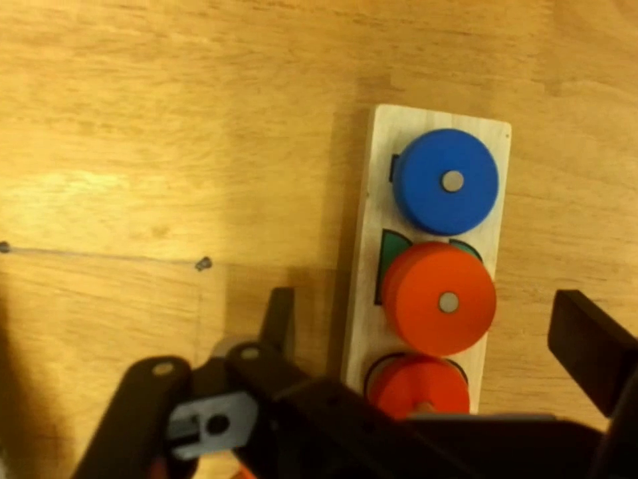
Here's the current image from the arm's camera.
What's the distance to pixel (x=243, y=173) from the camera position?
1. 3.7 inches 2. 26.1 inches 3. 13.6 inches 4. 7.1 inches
4
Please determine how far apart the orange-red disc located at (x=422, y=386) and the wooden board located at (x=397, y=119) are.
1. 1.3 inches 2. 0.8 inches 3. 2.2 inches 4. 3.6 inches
4
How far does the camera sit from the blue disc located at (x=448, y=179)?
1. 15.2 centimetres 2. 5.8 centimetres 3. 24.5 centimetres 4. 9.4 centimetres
1
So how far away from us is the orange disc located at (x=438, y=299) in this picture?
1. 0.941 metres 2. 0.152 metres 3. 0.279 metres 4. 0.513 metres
2
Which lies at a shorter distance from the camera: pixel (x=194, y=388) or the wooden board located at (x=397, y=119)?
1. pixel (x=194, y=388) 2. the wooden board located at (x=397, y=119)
1
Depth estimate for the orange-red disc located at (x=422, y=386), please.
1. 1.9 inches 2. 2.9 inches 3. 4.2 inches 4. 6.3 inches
4
